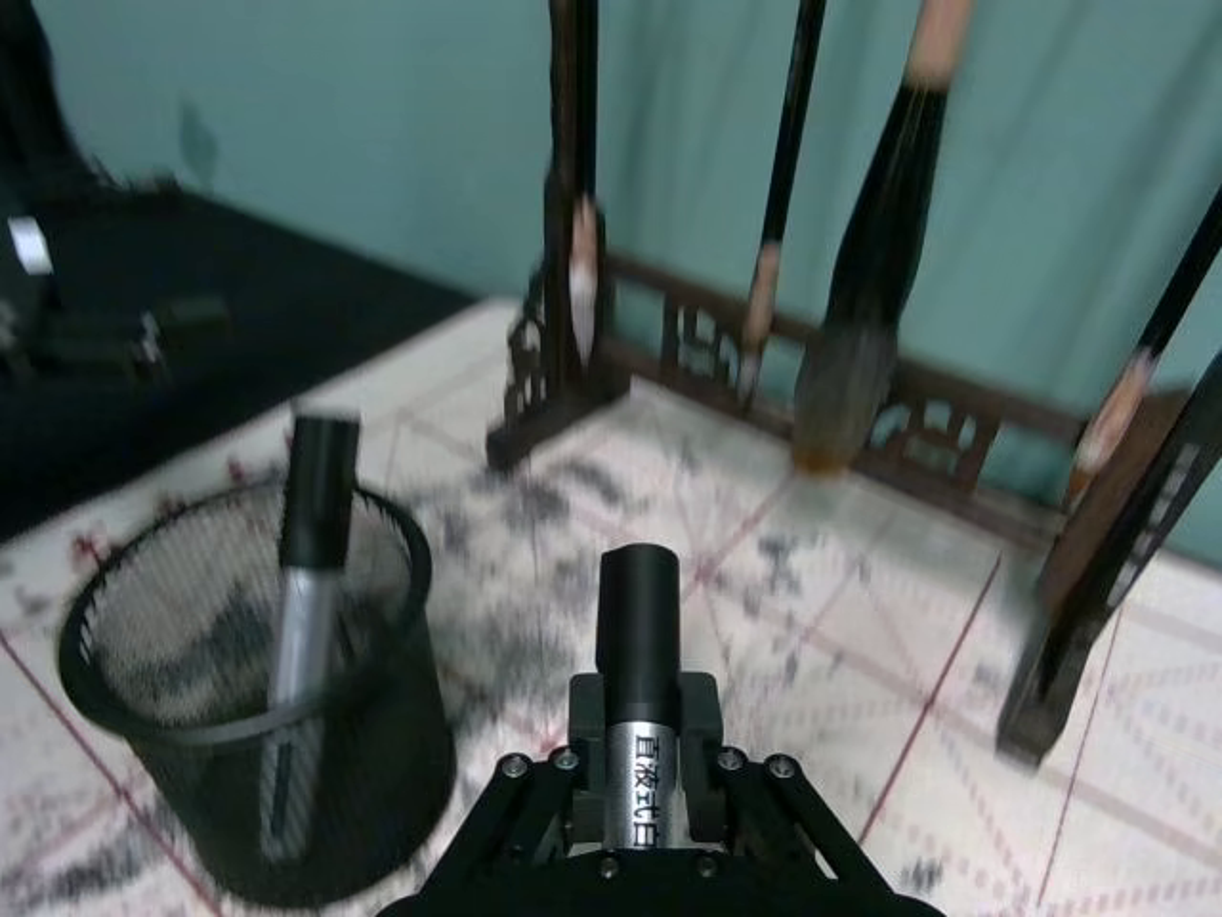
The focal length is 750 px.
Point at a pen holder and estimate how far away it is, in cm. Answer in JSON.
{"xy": [167, 635], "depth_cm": 22.1}
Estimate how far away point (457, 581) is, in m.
0.321
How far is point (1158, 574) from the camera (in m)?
0.326
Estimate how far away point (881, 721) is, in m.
0.269
